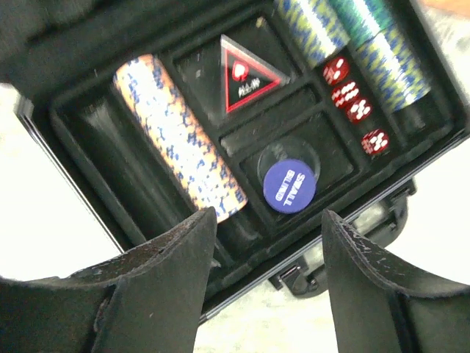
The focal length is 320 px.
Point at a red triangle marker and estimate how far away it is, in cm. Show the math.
Location: (252, 77)
Opposite edges: (226, 36), (258, 96)
Span in the image = √((258 − 226)² + (96 − 36)²) = 68 px
Real span ≈ 5.9 cm
Depth = focal length × real span ÷ span in the image = 320 × 5.9 ÷ 68 = 27.8 cm
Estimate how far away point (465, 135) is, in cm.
28.7
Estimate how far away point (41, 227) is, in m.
0.269
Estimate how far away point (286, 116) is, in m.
0.296
